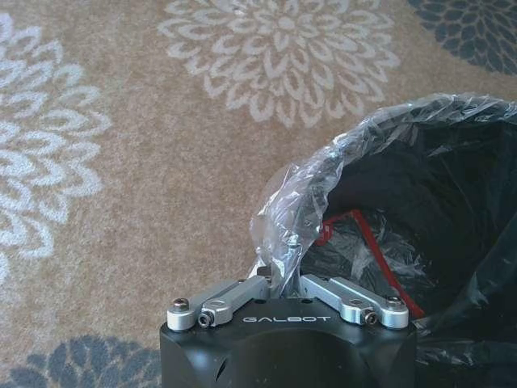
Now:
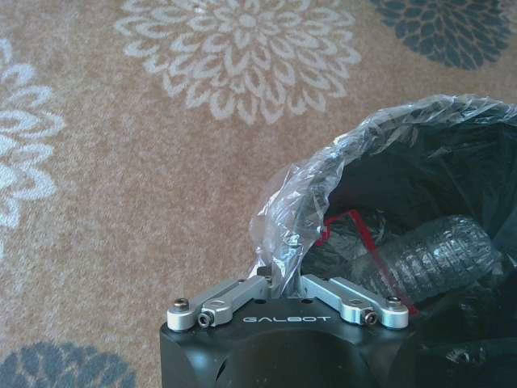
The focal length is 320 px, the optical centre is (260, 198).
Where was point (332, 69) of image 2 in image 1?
[370, 72]
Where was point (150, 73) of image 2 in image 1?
[192, 74]
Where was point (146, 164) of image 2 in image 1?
[187, 164]
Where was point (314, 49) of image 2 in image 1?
[352, 52]
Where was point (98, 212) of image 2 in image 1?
[141, 210]
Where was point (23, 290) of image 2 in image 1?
[71, 284]
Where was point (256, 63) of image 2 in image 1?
[295, 66]
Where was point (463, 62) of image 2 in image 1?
[505, 67]
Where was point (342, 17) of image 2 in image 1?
[382, 20]
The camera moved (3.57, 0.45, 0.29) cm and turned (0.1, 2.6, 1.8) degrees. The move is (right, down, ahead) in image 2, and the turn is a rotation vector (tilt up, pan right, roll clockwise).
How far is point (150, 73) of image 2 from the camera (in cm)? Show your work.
Match in image 1: (192, 74)
Lens distortion: small
Without the rotation = (192, 74) rotated by (-0.1, -2.6, -1.8) degrees = (173, 76)
Parallax in x = 173 - 150 = 23 px
Pixels from centre = 173 - 260 = -87 px
Depth = (focal length × move right - pixels from centre × move ahead) / parallax = (320 × 3.57 - (-87) × 0.29) / 23 = (1142.4 - (-25.23)) / 23 = 1167.63 / 23 = 50.8 cm
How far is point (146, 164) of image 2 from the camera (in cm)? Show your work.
Match in image 1: (187, 164)
Lens distortion: small
Without the rotation = (187, 164) rotated by (-0.1, -2.6, -1.8) degrees = (171, 167)
Parallax in x = 171 - 146 = 25 px
Pixels from centre = 171 - 260 = -89 px
Depth = (focal length × move right - pixels from centre × move ahead) / parallax = (320 × 3.57 - (-89) × 0.29) / 25 = (1142.4 - (-25.81)) / 25 = 1168.21 / 25 = 46.7 cm
